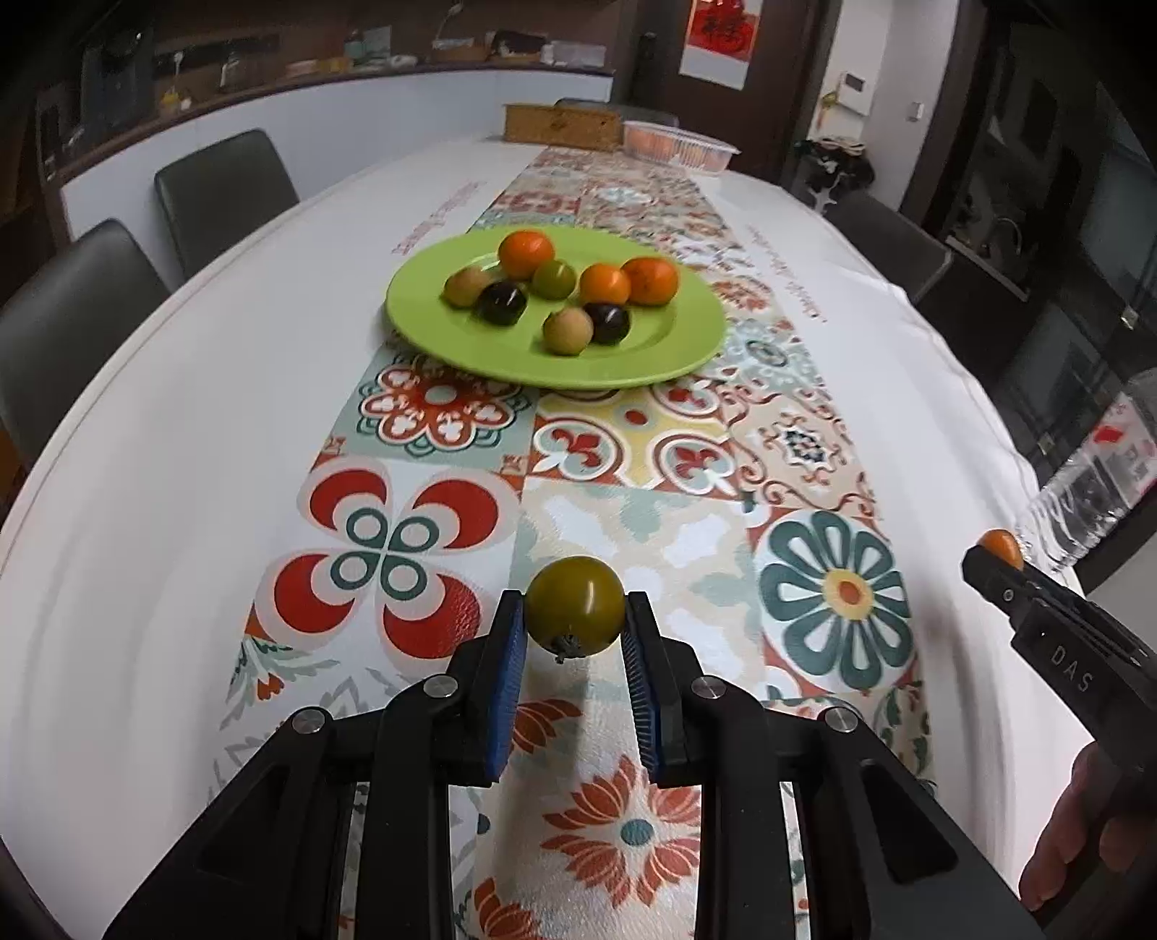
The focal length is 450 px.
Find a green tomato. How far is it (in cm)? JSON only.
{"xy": [573, 608], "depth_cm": 10.9}
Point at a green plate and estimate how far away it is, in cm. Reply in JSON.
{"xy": [651, 362], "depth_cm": 22.0}
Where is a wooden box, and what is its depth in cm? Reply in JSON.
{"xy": [562, 124], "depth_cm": 70.4}
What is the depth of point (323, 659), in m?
0.13
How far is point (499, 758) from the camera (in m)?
0.07
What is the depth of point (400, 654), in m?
0.14
